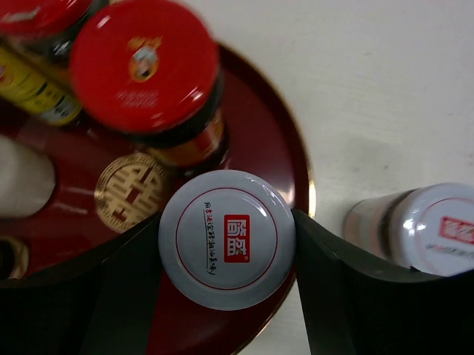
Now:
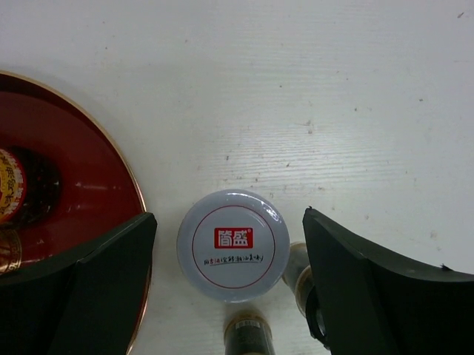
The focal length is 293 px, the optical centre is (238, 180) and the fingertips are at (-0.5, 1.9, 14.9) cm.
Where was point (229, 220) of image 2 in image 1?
[458, 213]
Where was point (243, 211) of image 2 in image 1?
[469, 206]
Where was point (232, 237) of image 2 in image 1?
[457, 229]
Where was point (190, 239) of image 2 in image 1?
[416, 220]
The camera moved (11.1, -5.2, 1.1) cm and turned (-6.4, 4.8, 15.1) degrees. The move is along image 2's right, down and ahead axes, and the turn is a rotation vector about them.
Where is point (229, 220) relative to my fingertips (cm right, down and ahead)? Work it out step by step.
Match in image 1: (458, 213)
Lens distortion: small
Without the rotation = (458, 213) rotated by (6.4, -4.8, -15.1) degrees = (420, 127)
Parallax in x = 420 − 229 = 191 px
Pixels from centre = 420 − 238 = 182 px
Depth = (focal length × move right − pixels from centre × move ahead) / parallax = (293 × 11.1 − 182 × 1.1) / 191 = (3252.3 − 200.2) / 191 = 3052.1 / 191 = 16.0 cm
Right of the camera = (x − centre x) × depth / focal length = (229 − 238) × 16.0 / 293 = -0.5 cm
Down from the camera = (y − centre y) × depth / focal length = (220 − 180) × 16.0 / 293 = 2.2 cm
From the fingertips = (right, down, depth) − fingertips = (-0.5, 2.2, 16.0) − (-0.5, 1.9, 14.9) = (0.0, 0.3, 1.1) cm
Between the fingers? maybe
